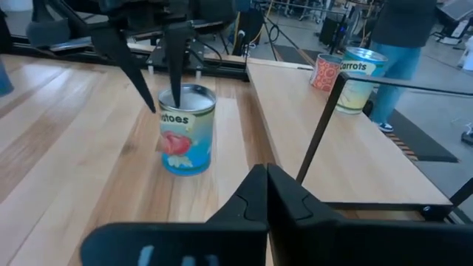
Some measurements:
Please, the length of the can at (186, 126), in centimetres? 11.4 centimetres
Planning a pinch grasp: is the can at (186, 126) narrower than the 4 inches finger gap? Yes
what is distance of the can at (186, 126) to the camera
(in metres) 0.263 metres
